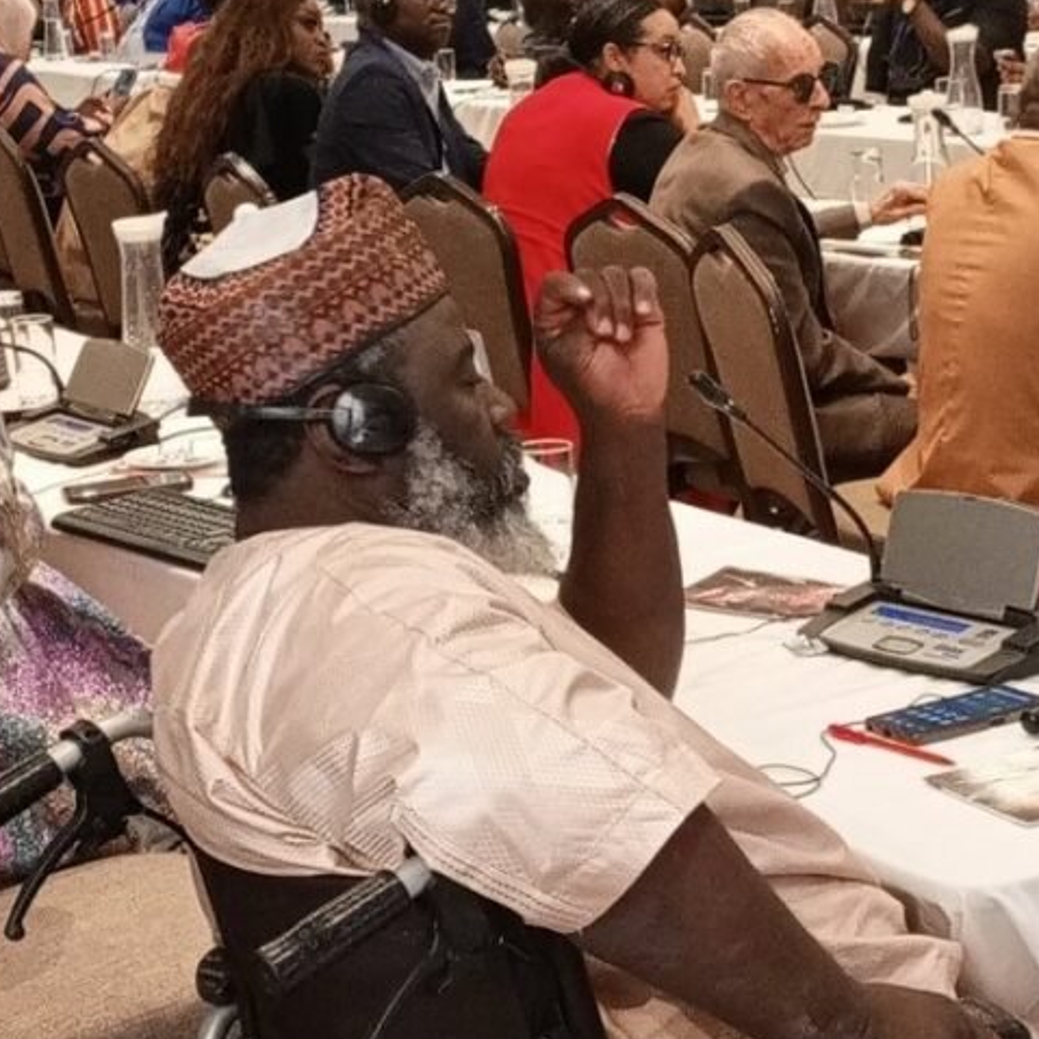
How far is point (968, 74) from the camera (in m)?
6.496
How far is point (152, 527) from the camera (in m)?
3.332
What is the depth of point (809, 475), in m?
2.734
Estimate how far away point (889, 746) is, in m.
2.281
